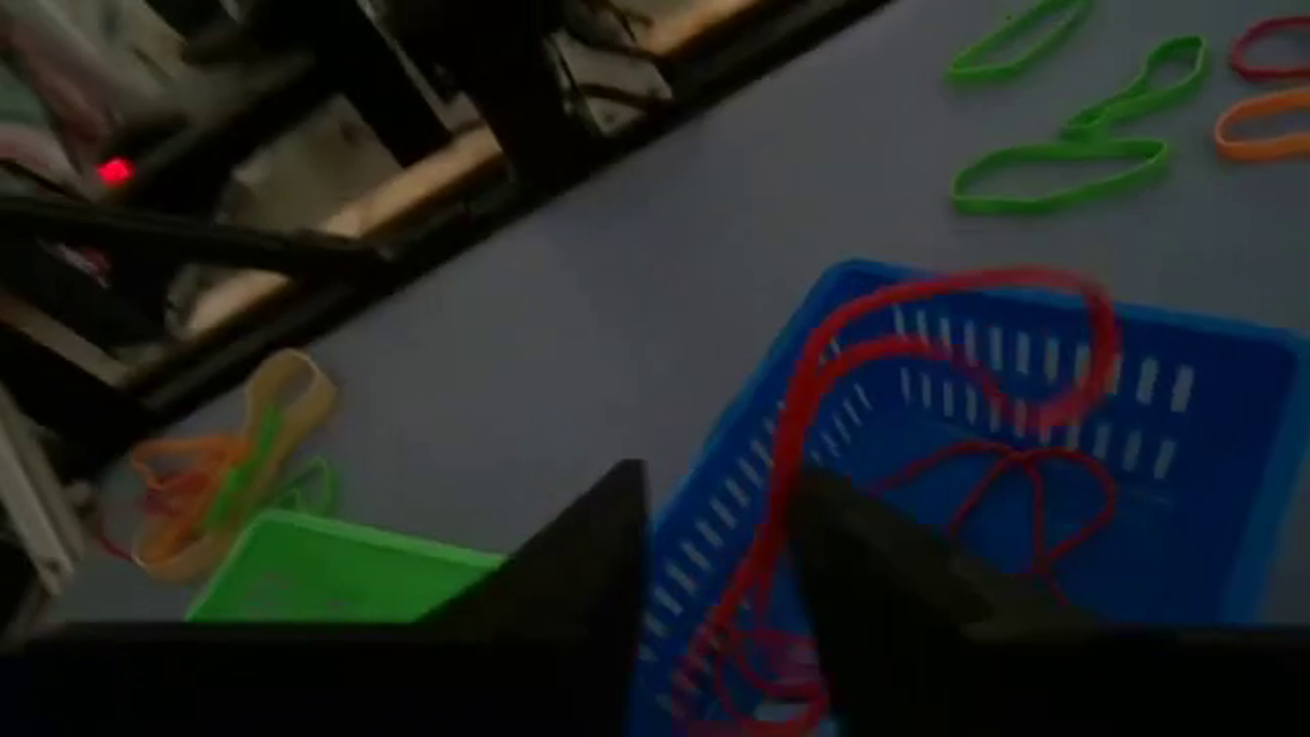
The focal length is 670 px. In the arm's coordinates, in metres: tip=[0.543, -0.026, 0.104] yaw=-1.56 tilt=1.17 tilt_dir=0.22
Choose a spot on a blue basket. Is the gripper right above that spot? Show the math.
Blue basket: pixel (1194, 430)
Where the gripper would land: (870, 682)
Error right in the image ≈ 0.092 m
Error up in the image ≈ 0.037 m
Image right, in the arm's axes = (cos(yaw), sin(yaw)) = (cos(-1.56), sin(-1.56)) = (0.011, -1.000)
Image up, in the arm's axes = (-sin(yaw), cos(yaw)) = (1.000, 0.011)
Move = error right × image right + error up × image up = 0.092 × (0.011, -1.000) + 0.037 × (1.000, 0.011) = (0.038, -0.092) m
Target = tip + move = (0.543, -0.026) + (0.038, -0.092) = (0.581, -0.118) m
Distance to move = √(0.038² + (-0.092)²) = 0.100 m
Lined up (within 0.02 m)? 0.100 ≥ 0.02, so no
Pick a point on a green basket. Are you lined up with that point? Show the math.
Green basket: pixel (316, 570)
Where the gripper would land: (870, 682)
Error right in the image ≈ -0.188 m
Error up in the image ≈ 0.055 m
Image right, in the arm's axes = (cos(yaw), sin(yaw)) = (cos(-1.56), sin(-1.56)) = (0.011, -1.000)
Image up, in the arm's axes = (-sin(yaw), cos(yaw)) = (1.000, 0.011)
Move = error right × image right + error up × image up = -0.188 × (0.011, -1.000) + 0.055 × (1.000, 0.011) = (0.053, 0.189) m
Target = tip + move = (0.543, -0.026) + (0.053, 0.189) = (0.596, 0.163) m
Distance to move = √(0.053² + 0.189²) = 0.196 m
Lined up (within 0.02 m)? 0.196 ≥ 0.02, so no
